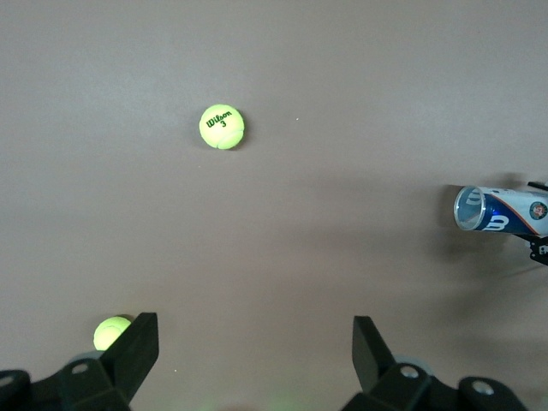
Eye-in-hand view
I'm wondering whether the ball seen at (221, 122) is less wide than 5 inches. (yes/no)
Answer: yes
